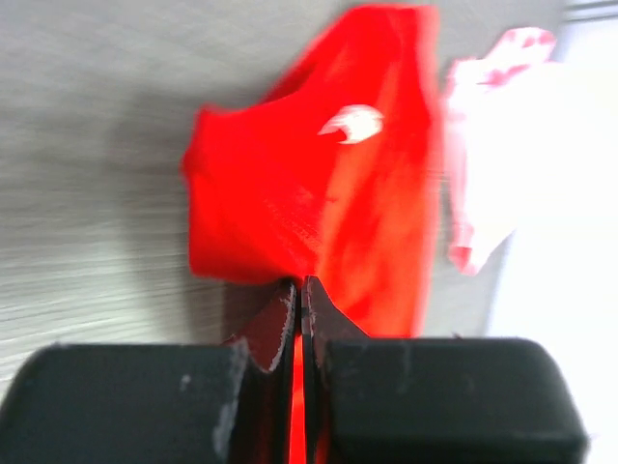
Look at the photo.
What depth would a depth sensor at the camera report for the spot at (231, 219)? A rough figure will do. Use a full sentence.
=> From the viewpoint of this photo, the spot at (231, 219) is 6 inches away.
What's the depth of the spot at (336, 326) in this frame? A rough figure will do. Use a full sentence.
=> The picture puts the spot at (336, 326) at a depth of 4 inches.
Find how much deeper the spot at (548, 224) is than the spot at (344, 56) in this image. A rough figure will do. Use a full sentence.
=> Behind the spot at (344, 56), at a greater camera distance, sits the spot at (548, 224), by 17 inches.
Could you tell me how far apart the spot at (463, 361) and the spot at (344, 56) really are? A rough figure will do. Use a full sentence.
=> The spot at (463, 361) and the spot at (344, 56) sit about 9 inches from each other.
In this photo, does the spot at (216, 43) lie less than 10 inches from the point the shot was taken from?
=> Yes
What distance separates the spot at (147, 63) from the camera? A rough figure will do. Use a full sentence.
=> The spot at (147, 63) appears at a camera distance of 7 inches.
